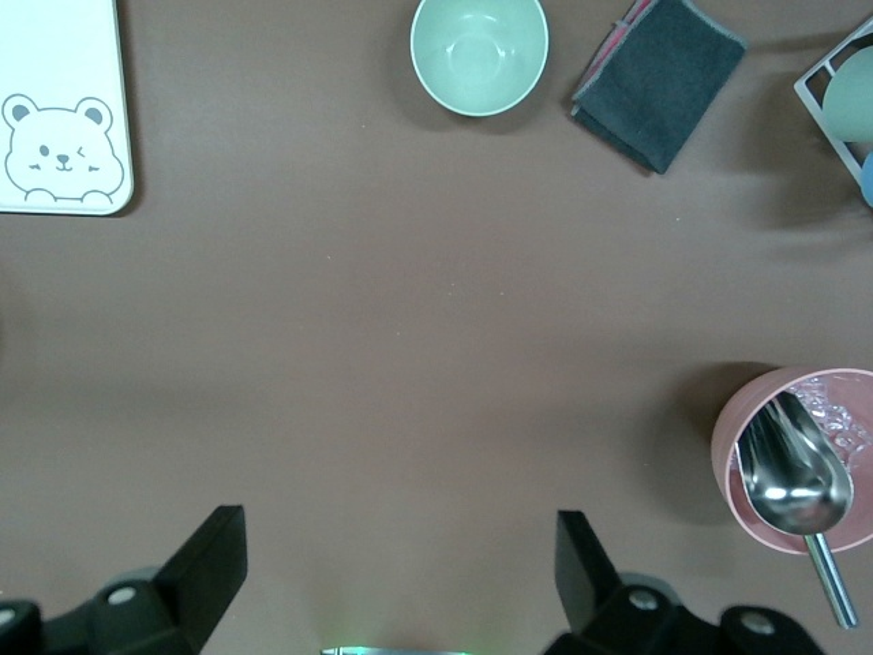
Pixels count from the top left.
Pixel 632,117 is 2cm above the table.
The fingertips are 40cm off the table.
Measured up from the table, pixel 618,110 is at 2cm.
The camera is 55cm above the table.
